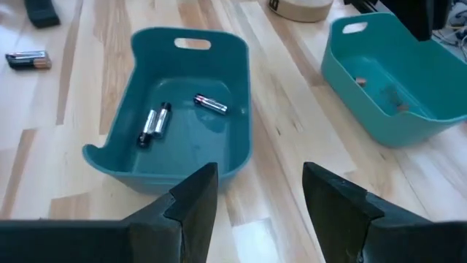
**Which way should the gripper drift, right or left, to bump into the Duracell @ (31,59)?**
Left.

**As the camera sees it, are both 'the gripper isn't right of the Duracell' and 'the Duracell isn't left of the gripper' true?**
No.

